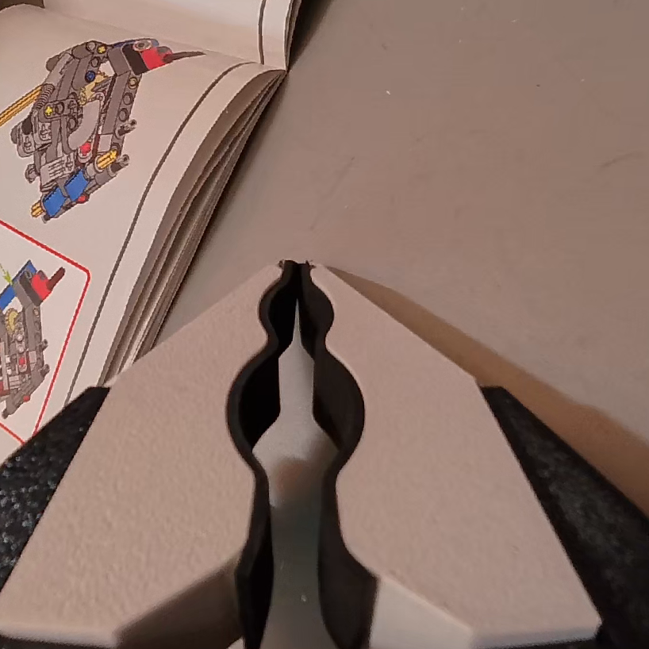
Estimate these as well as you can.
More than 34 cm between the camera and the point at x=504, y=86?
No
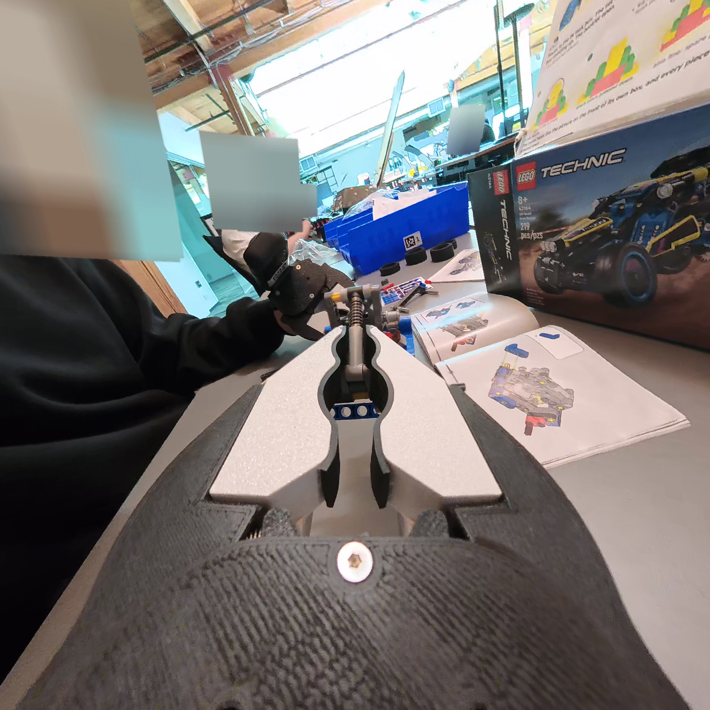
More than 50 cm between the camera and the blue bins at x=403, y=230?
Yes
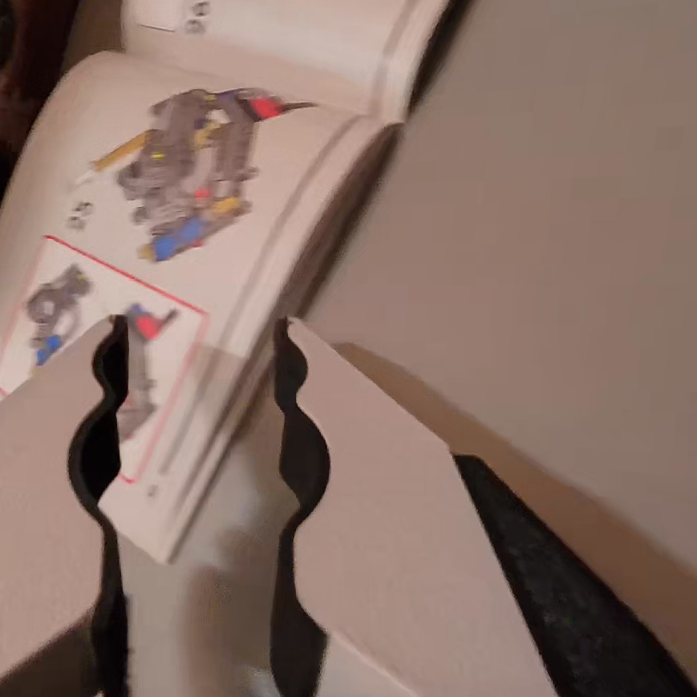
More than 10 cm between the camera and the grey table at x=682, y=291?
Yes
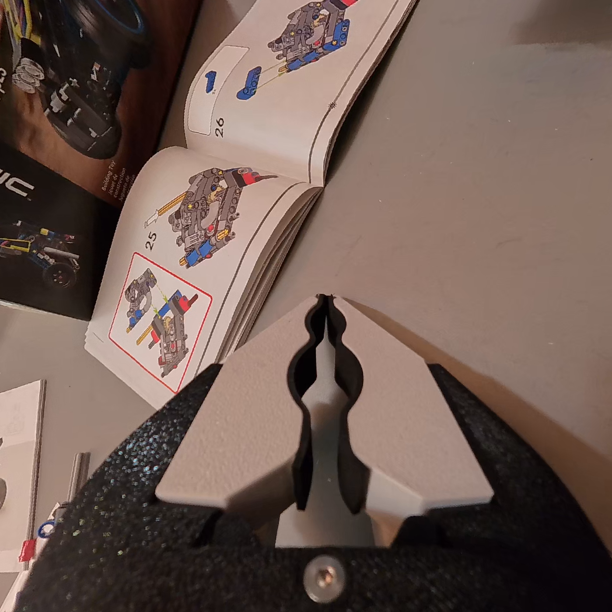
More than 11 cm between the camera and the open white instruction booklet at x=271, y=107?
Yes
